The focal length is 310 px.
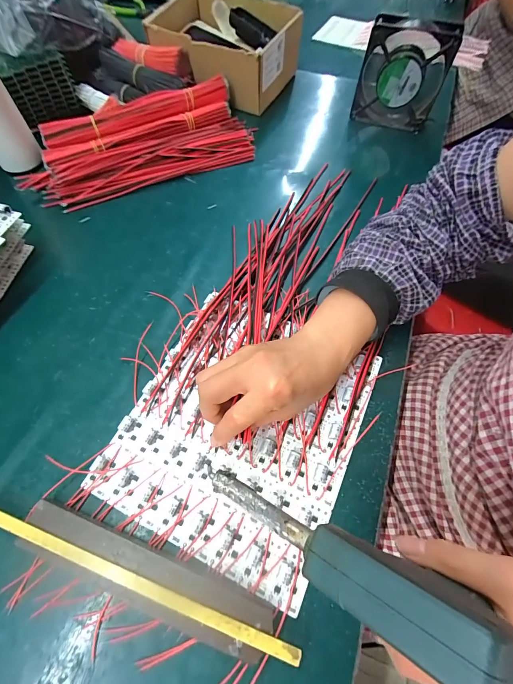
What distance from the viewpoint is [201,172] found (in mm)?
489

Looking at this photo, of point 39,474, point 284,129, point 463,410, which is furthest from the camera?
point 284,129

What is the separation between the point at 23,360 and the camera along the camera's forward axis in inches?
12.64

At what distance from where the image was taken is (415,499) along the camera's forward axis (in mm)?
320

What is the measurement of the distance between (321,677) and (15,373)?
14.62 inches

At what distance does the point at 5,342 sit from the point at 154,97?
0.433m

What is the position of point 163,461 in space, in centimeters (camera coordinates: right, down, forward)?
(-8.4, 10.9, 27.7)

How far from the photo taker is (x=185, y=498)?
0.866 ft

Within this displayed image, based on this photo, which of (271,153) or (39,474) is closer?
(39,474)

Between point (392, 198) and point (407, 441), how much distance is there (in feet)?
1.493

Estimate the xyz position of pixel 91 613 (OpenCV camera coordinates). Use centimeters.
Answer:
(-12.3, 20.3, 22.3)

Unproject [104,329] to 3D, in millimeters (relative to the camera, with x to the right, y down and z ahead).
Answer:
(-172, -13, 348)

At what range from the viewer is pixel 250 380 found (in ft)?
0.780

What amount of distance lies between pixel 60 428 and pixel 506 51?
1.238 meters

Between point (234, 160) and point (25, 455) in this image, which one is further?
point (234, 160)

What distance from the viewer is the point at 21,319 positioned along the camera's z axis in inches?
13.72

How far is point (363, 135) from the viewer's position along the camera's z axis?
551 mm

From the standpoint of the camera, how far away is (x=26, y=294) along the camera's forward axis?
373 mm

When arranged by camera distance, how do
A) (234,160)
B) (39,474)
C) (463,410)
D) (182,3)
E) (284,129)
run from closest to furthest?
(39,474) → (463,410) → (234,160) → (284,129) → (182,3)

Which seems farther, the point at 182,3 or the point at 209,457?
the point at 182,3

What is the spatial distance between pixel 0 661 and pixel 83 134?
61.5 centimetres

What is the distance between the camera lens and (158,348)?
1.095 feet

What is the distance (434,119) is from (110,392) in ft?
2.047
